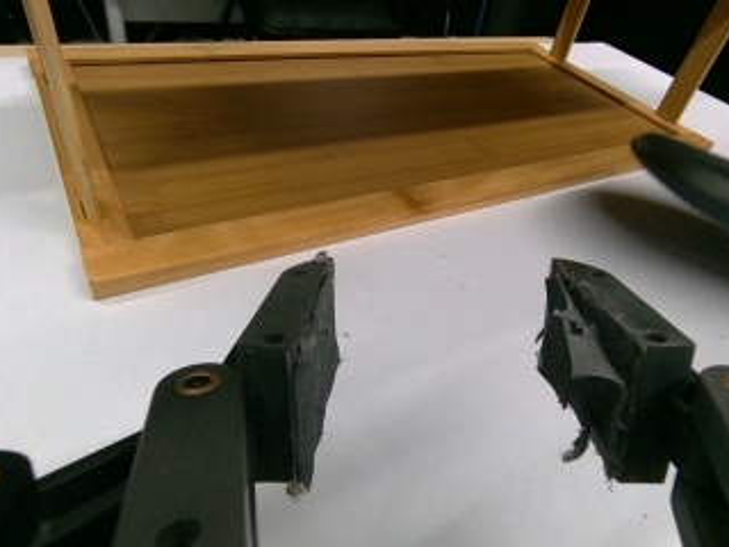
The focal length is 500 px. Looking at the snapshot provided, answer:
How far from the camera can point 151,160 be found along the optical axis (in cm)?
26.5

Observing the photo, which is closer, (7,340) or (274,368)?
(274,368)

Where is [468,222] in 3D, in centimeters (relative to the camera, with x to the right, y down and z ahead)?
(5.8, -2.9, 27.4)

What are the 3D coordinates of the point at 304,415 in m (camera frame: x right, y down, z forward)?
(-0.009, 0.023, 0.080)

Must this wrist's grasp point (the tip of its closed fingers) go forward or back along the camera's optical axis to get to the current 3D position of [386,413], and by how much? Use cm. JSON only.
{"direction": "forward", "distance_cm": 6.7}

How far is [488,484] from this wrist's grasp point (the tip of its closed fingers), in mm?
85

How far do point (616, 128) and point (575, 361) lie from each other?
0.387 metres

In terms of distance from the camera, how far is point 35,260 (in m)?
0.211

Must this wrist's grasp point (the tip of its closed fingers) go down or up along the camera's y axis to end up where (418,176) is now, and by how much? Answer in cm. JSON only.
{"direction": "up", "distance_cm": 6.5}

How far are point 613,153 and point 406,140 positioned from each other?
0.513 ft

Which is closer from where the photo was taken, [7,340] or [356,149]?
[7,340]

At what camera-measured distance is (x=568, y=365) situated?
8.1 cm

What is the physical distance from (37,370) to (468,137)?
0.278 meters

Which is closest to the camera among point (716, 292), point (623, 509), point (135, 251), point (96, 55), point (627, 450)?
point (627, 450)

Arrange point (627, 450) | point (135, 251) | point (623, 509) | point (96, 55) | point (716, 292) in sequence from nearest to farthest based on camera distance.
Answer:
point (627, 450)
point (623, 509)
point (135, 251)
point (716, 292)
point (96, 55)

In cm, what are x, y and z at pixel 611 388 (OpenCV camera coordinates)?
(3.8, 1.8, 7.4)

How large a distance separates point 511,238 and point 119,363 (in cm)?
19.6

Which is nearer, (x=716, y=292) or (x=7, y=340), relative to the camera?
(x=7, y=340)

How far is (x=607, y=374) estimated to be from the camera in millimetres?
75

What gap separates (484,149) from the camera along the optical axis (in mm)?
331

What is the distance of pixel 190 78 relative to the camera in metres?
0.340

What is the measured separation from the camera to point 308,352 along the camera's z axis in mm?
82

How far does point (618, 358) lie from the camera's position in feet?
0.245

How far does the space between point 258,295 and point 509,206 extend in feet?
0.530

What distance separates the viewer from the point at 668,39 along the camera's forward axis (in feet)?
3.504

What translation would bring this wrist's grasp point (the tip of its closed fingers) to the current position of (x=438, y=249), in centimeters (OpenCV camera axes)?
(2.0, -2.0, 13.9)
